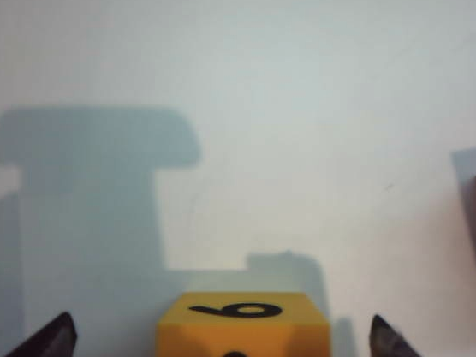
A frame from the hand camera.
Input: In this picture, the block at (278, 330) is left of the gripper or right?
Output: right
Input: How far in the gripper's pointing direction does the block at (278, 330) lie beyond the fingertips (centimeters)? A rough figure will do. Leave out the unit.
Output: 1
